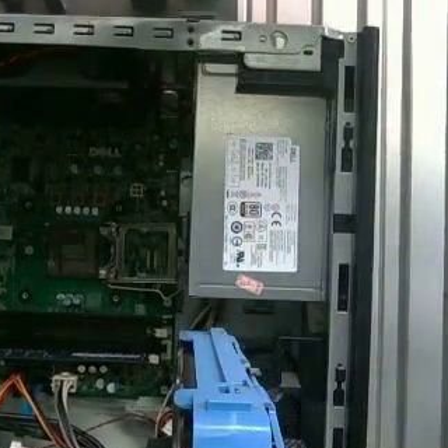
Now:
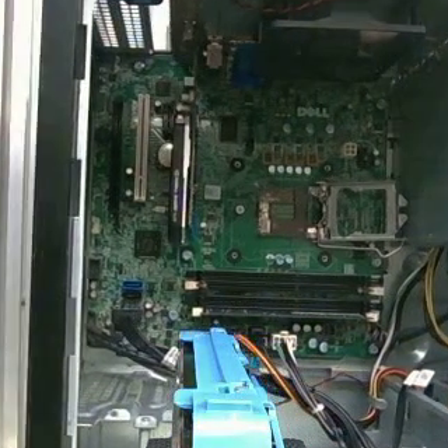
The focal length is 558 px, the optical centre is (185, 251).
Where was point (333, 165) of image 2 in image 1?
[125, 205]
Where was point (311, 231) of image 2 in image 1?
[101, 271]
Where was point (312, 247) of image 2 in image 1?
[103, 287]
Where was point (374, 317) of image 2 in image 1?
[153, 359]
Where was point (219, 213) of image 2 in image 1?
[10, 253]
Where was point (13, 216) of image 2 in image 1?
out of view
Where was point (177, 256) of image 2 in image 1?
out of view
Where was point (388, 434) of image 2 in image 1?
out of view
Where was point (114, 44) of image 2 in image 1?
out of view
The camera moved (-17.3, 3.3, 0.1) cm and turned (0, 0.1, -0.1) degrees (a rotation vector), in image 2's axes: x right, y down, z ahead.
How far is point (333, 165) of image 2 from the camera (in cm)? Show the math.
Same point in image 1: (125, 205)
Lens distortion: small
With the camera's turn undone = (125, 205) rotated by (0, -0.1, 0.1) degrees = (124, 205)
Shift in x = 124 - 333 = -209 px
Pixels from centre = 124 - 185 = -61 px
Depth = (focal length × move right - pixels from centre × move ahead) / shift = (558 × (-17.3) - (-61) × 0.1) / (-209) = (-9653.4 - (-6.1)) / (-209) = -9647.3 / (-209) = 46.2 cm
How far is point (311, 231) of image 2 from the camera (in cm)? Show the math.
Same point in image 1: (101, 271)
Lens distortion: small
With the camera's turn undone = (101, 271) rotated by (0, -0.1, 0.1) degrees = (100, 271)
Shift in x = 100 - 311 = -211 px
Pixels from centre = 100 - 185 = -85 px
Depth = (focal length × move right - pixels from centre × move ahead) / shift = (558 × (-17.3) - (-85) × 0.1) / (-211) = (-9653.4 - (-8.5)) / (-211) = -9644.9 / (-211) = 45.7 cm
